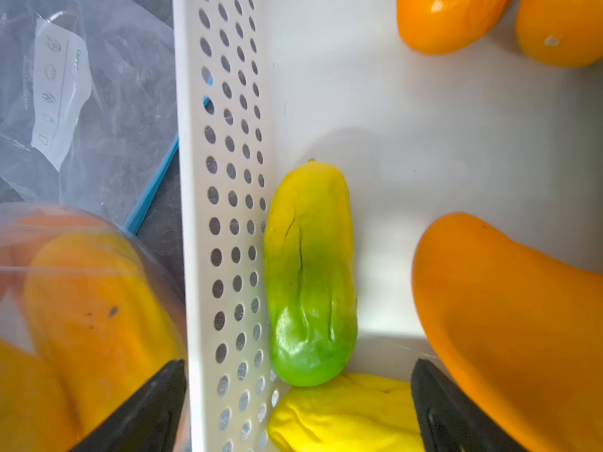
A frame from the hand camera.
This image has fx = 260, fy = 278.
### How far is the yellow mango at 346,422 beyond where the jaws currently end, along the gripper axis (mm)? A rough figure will do. Just the number.
15

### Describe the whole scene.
A white basket with a perforated side holds several smooth, rounded items that look like fruit or vegetables, in orange, yellow and yellow-green. To the left of it are more orange and yellow items behind clear plastic, along with a clear plastic bag that has a white label. Two dark gripper fingers show at the bottom of the view.

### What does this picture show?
It shows a close view from above of colourful fruit-like items in a white basket, with clear plastic bags beside it and dark gripper fingertips at the bottom edge.

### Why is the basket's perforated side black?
It isn't black; it's white.

### Which direction, left or right, aligns the end effector with the yellow mango at 346,422?
right

### Estimate how far the white perforated basket at 227,203 sits to the left or right of the gripper tips. In mm, please. A rough figure will do.
37 left

